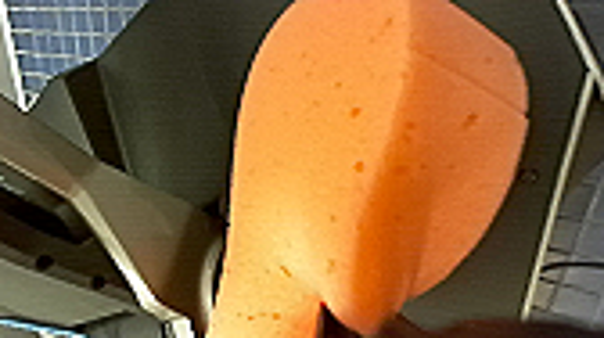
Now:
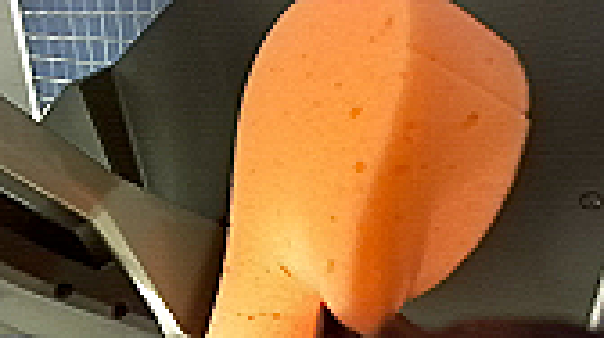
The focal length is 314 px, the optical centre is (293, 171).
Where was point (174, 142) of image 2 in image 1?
[159, 134]
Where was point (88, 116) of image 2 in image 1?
[73, 109]
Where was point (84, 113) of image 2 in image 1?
[70, 105]
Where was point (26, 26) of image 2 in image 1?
[13, 22]
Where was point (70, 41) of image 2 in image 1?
[55, 36]
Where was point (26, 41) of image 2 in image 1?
[12, 35]
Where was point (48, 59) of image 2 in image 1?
[34, 52]
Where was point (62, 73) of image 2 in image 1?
[48, 65]
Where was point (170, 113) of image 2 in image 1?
[155, 106]
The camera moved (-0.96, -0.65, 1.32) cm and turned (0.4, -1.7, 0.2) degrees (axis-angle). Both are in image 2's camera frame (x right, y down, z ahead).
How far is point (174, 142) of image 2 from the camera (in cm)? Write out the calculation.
Same point in image 1: (159, 134)
Lens distortion: small
Corrected for the turn = (159, 134) rotated by (-0.4, 1.7, -0.2) degrees = (170, 137)
Disparity in y = 137 − 142 = -5 px, too small to triangulate
Depth ≈ 35.0 cm
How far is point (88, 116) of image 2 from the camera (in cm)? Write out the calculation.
Same point in image 1: (73, 109)
Lens distortion: small
Corrected for the turn = (73, 109) rotated by (-0.4, 1.7, -0.2) degrees = (87, 113)
Disparity in y = 113 − 116 = -3 px, too small to triangulate
Depth ≈ 36.7 cm
